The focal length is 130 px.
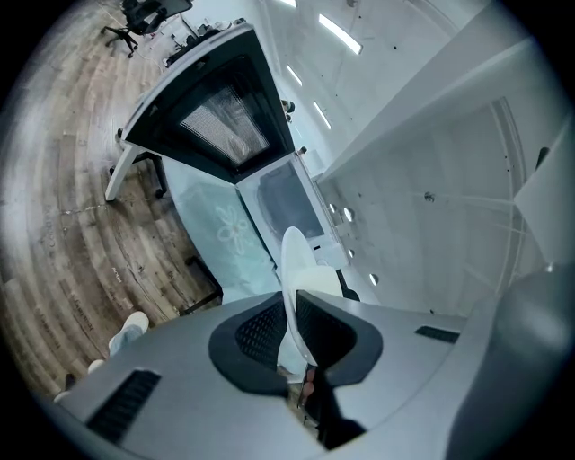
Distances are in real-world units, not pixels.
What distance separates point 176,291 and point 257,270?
0.767 m

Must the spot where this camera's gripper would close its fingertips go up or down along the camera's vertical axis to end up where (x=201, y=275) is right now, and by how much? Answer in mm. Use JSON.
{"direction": "down", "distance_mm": 337}

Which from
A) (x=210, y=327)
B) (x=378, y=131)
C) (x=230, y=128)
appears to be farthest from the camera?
(x=378, y=131)

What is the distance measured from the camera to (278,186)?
0.457 metres

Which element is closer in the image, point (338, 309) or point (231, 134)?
point (338, 309)

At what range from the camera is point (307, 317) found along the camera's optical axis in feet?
0.298

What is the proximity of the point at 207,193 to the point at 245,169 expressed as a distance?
0.525ft

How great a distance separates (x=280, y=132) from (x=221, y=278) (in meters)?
0.417

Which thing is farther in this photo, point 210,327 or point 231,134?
point 231,134

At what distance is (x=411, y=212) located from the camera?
224.0 cm

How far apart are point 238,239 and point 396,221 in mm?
3668

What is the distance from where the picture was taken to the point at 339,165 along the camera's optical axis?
3174 mm

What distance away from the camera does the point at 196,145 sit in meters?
0.223

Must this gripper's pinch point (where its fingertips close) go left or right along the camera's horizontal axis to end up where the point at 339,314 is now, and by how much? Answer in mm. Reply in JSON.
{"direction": "right", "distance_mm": 21}

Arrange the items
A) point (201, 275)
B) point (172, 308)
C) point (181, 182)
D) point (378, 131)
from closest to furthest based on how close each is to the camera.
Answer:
point (181, 182)
point (172, 308)
point (201, 275)
point (378, 131)

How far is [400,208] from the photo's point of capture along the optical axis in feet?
8.276

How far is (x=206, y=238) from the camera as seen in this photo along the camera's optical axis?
31.6 centimetres

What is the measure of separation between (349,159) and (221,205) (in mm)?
2973

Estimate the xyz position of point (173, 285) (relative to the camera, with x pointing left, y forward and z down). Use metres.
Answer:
(0.757, 0.693, 0.384)

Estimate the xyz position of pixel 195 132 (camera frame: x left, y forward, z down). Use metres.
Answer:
(0.174, 0.192, -0.176)

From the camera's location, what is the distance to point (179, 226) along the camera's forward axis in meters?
0.926

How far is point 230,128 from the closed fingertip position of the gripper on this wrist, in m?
0.310

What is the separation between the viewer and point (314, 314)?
8.3 cm

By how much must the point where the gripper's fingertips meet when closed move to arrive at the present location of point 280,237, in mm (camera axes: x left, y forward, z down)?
(38, 381, -15)

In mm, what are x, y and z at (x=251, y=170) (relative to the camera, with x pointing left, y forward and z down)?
(128, 430, -193)

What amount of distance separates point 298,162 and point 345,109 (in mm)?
4284

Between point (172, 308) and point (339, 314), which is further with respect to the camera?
point (172, 308)
